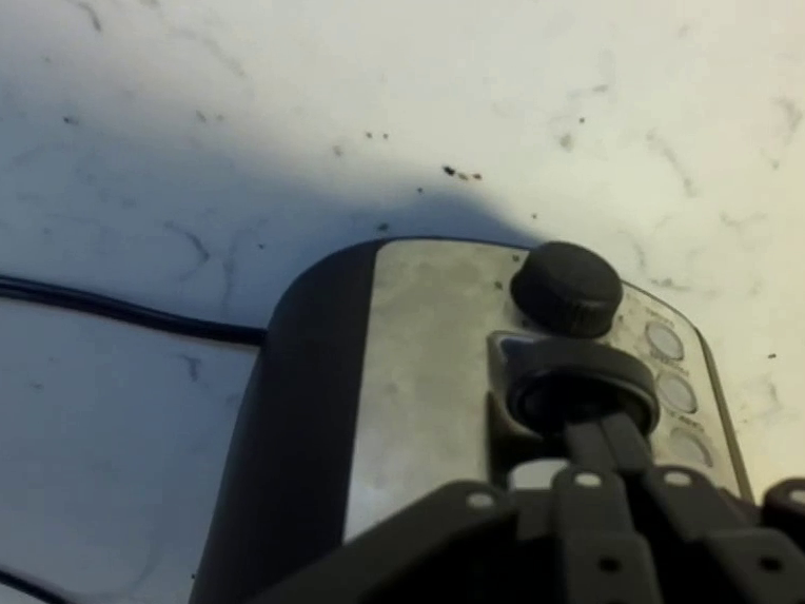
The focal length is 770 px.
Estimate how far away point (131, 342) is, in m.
0.273
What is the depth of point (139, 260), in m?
0.250
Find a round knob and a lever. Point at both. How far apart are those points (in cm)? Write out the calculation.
Round knob: at (567, 290), depth ≈ 20.1 cm
Lever: at (585, 363), depth ≈ 18.4 cm
Offset in the image plane ≈ 1.9 cm
Depth offset = 20.1 - 18.4 = 1.7 cm
Total distance = sqrt(offset in the image plane^2 + depth offset^2) = sqrt(1.9^2 + 1.7^2) = 2.5 cm
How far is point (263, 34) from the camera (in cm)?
20.0
